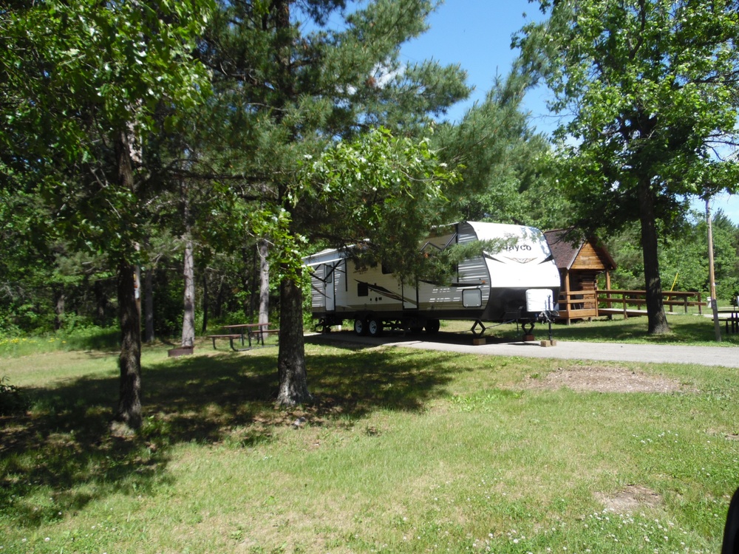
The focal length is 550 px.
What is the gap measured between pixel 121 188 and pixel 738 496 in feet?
19.5

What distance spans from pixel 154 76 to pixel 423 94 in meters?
4.24

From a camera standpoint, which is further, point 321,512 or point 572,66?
point 572,66

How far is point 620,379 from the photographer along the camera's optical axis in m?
8.82

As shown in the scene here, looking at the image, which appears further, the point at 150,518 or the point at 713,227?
the point at 713,227

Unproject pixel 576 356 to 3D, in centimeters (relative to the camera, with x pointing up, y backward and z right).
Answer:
(-166, -1157, 433)

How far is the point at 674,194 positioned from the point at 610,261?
9.71 m

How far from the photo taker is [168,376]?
40.2ft

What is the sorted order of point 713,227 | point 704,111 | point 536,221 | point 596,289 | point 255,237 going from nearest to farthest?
point 255,237, point 704,111, point 596,289, point 536,221, point 713,227

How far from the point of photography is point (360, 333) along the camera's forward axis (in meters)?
20.2

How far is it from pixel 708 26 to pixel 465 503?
51.6 ft

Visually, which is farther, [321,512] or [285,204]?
[285,204]

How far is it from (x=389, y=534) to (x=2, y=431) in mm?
6134

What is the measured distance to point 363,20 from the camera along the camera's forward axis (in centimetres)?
791

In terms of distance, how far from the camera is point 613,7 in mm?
15602

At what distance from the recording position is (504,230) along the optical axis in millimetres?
15422

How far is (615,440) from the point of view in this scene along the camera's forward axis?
5.79 meters

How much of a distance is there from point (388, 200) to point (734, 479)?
4453 millimetres

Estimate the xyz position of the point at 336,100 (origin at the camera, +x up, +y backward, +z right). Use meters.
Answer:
(2.51, -7.88, -0.47)

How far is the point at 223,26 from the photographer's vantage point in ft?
23.9

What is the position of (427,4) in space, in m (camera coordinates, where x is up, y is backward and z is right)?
(3.92, -7.96, 0.83)

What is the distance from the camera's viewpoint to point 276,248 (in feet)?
19.8

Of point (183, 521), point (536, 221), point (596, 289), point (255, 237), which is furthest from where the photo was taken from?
point (536, 221)
